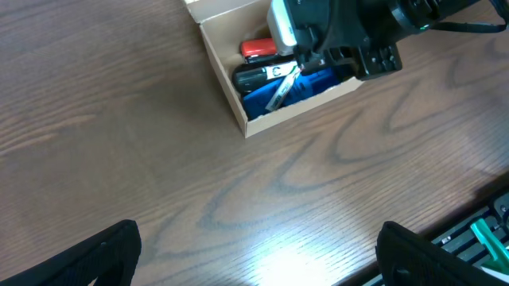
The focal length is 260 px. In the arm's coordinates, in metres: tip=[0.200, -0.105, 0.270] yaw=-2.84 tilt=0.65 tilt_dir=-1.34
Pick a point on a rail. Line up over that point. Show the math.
Rail: pixel (458, 246)
Where the gripper would land: (244, 205)
Error right in the image ≈ 0.297 m
Error up in the image ≈ -0.055 m
Image right, in the arm's axes = (cos(yaw), sin(yaw)) = (cos(-2.84), sin(-2.84)) = (-0.955, -0.297)
Image up, in the arm's axes = (-sin(yaw), cos(yaw)) = (0.297, -0.955)
Move = error right × image right + error up × image up = 0.297 × (-0.955, -0.297) + (-0.055) × (0.297, -0.955) = (-0.300, -0.036) m
Target = tip + move = (0.200, -0.105) + (-0.300, -0.036) = (-0.100, -0.141) m
Distance to move = √((-0.300)² + (-0.036)²) = 0.302 m
Lined up before the move (within 0.02 m)? 0.302 ≥ 0.02, so no
